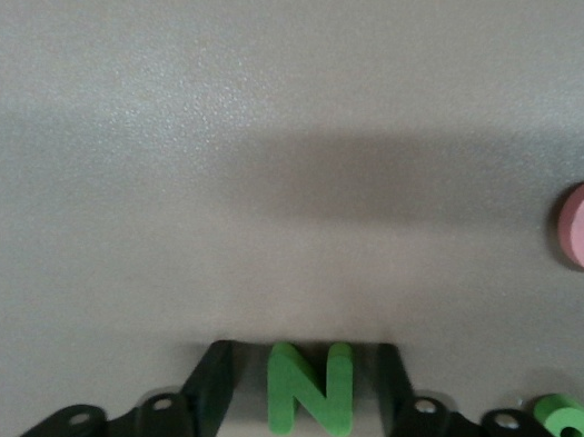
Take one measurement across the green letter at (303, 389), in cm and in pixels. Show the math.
True span ≈ 2.9 cm
Endpoints: (268, 389), (352, 389)
Span in pixels = 352 - 268 = 84 px
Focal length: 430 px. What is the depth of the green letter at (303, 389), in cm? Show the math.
Distance = focal length * true span / span in pixels = 430 * 2.9 / 84 = 14.8 cm
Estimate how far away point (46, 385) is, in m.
0.158
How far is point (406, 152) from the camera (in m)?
0.141
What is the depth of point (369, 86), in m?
0.138
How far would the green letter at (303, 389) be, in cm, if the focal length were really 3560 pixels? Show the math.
Distance = focal length * true span / span in pixels = 3560 * 2.9 / 84 = 122.9 cm
